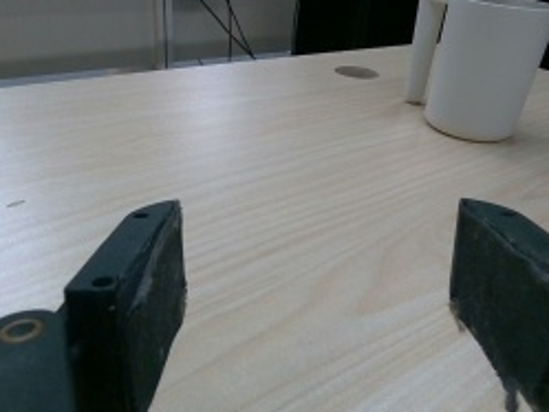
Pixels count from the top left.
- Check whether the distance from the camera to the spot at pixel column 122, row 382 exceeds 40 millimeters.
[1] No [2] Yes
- 2
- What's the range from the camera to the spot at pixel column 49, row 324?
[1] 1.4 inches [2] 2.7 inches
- 2
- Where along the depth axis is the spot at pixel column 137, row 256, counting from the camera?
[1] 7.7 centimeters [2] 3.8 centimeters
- 1
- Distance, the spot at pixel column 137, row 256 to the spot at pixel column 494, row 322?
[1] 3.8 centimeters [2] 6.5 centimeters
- 2
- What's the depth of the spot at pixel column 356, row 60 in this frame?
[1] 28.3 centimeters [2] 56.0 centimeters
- 2
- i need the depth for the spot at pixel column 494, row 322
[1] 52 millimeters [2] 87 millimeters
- 2
